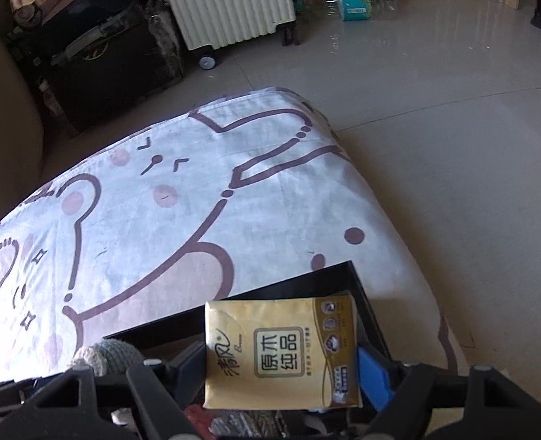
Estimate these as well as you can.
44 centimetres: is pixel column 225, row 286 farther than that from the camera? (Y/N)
N
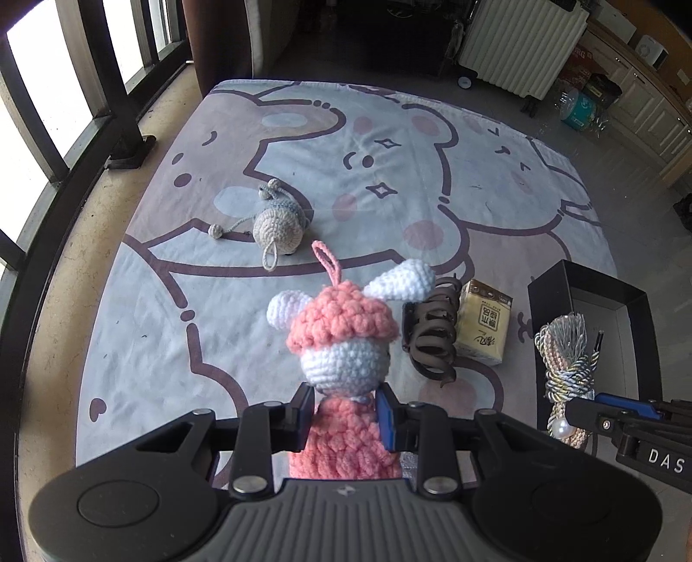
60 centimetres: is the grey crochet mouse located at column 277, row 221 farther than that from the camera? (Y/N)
N
